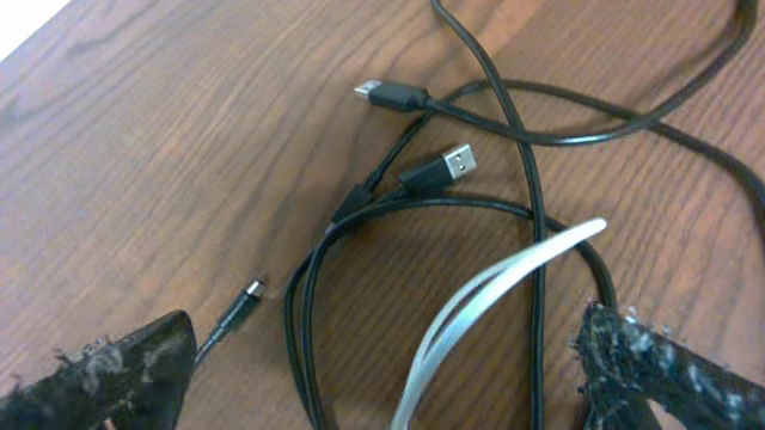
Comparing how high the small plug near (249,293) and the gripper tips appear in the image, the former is higher.
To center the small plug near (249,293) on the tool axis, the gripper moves 6.0cm left and 3.6cm down.
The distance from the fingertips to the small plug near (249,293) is 10.2cm.
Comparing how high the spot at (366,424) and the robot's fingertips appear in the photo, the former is lower.
